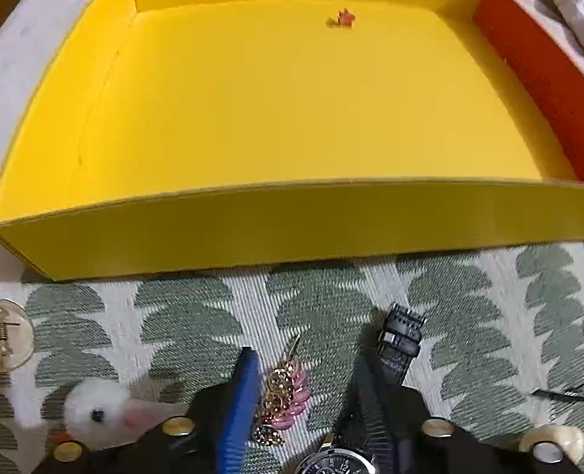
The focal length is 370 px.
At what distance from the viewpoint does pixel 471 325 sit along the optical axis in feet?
0.543

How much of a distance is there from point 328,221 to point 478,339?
3.92 inches

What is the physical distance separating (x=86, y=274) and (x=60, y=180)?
0.171 ft

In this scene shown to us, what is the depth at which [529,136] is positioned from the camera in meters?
0.213

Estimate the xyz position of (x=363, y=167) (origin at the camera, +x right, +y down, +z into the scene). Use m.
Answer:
(0.036, -0.036, 0.187)

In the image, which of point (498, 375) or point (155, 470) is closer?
point (155, 470)

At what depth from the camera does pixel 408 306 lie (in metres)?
0.171

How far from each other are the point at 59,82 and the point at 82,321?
0.122m

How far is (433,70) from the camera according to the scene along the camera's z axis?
9.22 inches

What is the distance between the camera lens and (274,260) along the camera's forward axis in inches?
6.20

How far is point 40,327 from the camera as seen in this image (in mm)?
146

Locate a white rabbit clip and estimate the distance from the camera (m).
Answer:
(107, 409), 0.112 m

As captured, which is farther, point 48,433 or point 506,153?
point 506,153

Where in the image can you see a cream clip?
[558, 439]

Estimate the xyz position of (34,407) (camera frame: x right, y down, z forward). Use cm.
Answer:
(-12.2, 7.7, 13.1)

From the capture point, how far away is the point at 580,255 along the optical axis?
0.177 metres

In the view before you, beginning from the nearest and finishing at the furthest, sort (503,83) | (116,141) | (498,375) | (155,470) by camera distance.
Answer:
(155,470) < (498,375) < (116,141) < (503,83)

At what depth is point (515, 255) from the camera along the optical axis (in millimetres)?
174

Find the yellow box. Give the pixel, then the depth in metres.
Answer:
[277, 227], 0.135 metres

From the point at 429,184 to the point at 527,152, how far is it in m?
0.142
